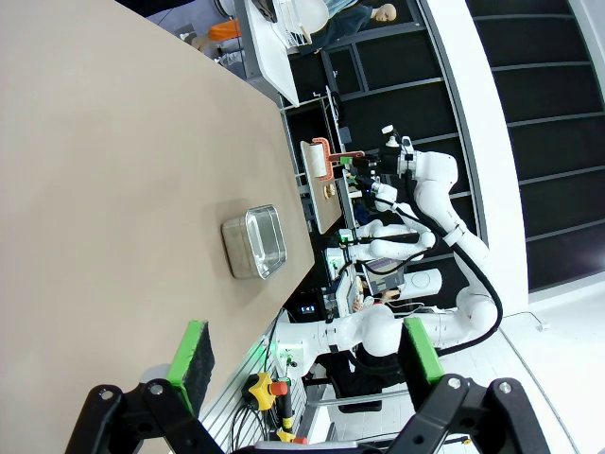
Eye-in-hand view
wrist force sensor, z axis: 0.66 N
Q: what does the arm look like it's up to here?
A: probably reaching for a metal container
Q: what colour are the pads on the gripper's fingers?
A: bright green
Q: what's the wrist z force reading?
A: 0.66 N
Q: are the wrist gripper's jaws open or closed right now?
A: open
Q: For this image, determine the depth of the table at (95, 188). Answer in cm. Roughly is fine.
A: about 32 cm
